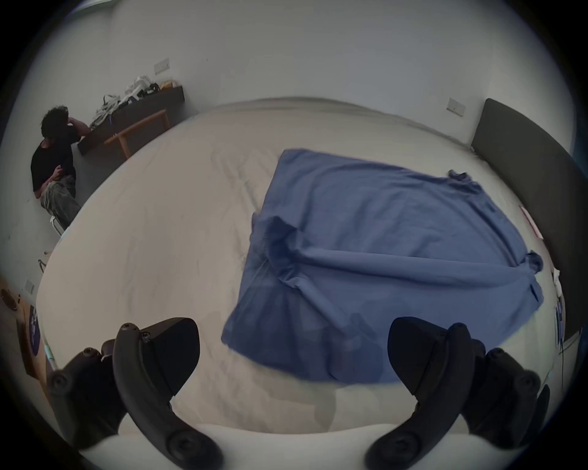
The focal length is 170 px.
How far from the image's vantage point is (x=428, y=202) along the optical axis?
240mm

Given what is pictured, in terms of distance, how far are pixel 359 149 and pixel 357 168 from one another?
0.097m

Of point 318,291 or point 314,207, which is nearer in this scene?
point 318,291

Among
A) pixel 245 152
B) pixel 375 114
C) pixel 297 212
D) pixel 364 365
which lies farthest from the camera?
pixel 375 114

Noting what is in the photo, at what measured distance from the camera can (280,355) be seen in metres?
0.119

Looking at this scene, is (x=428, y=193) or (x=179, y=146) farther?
(x=179, y=146)

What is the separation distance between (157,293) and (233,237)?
0.110 metres

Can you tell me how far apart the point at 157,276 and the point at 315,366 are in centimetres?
18.9

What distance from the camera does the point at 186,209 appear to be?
0.739 ft

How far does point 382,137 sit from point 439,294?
18.13 inches

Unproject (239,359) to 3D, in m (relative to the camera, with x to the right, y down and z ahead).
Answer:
(-0.045, 0.101, 0.115)

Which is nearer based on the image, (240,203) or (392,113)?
(240,203)

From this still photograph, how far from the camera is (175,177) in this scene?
288 mm

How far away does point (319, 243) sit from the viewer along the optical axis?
18.8 cm

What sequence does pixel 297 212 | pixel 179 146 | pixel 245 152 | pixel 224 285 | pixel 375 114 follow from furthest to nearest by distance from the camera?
pixel 375 114
pixel 179 146
pixel 245 152
pixel 297 212
pixel 224 285

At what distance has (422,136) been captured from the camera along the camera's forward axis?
1.627 ft

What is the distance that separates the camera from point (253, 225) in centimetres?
20.1

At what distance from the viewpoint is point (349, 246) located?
0.608 feet

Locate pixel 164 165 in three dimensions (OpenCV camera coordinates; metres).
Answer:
(-0.326, -0.177, 0.334)

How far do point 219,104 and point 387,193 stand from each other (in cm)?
132.4

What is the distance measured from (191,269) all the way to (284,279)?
102 millimetres

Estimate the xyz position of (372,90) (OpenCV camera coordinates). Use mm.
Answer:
(488, -912, 766)

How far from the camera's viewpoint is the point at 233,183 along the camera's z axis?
0.849 feet
